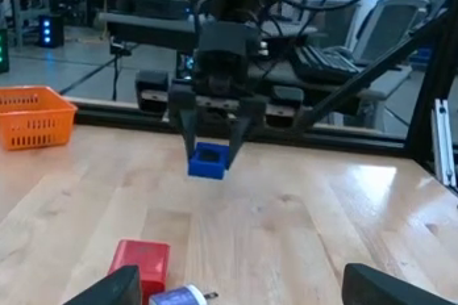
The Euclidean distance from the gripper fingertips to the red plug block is 24.6 cm.
